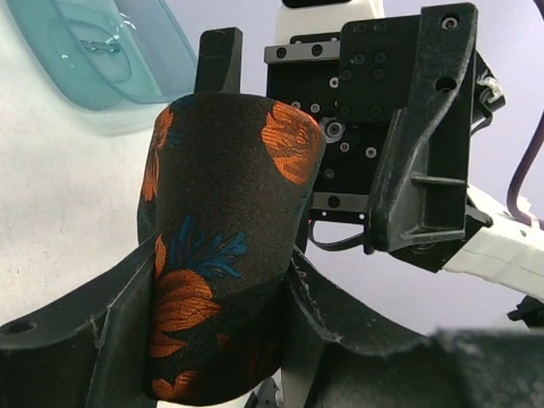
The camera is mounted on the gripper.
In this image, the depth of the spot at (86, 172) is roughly 50 centimeters.
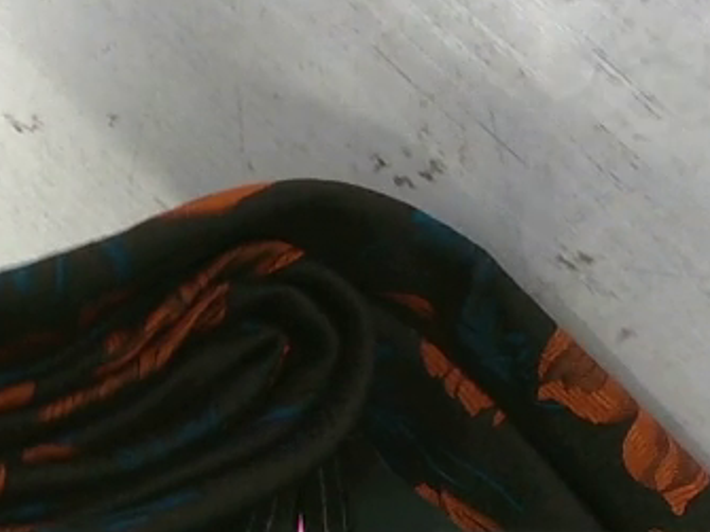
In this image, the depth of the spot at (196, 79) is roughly 13 centimeters.
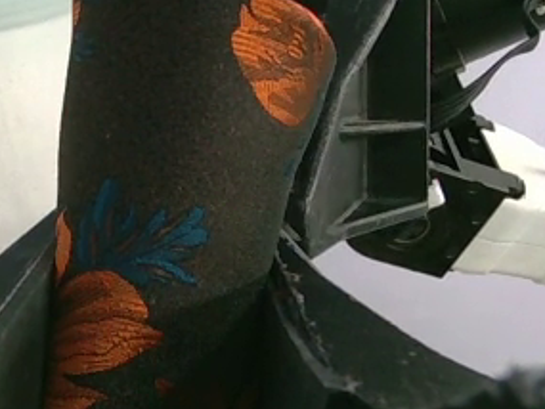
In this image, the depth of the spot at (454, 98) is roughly 30 centimeters.
